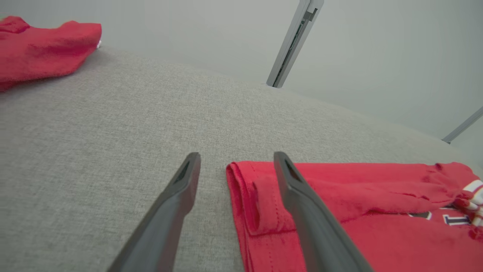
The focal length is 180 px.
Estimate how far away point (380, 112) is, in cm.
81.3
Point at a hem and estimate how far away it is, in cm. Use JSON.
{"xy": [248, 196], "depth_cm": 12.7}
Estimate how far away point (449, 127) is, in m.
0.883
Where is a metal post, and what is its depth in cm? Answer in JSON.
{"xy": [292, 42], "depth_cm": 61.6}
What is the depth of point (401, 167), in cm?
22.7
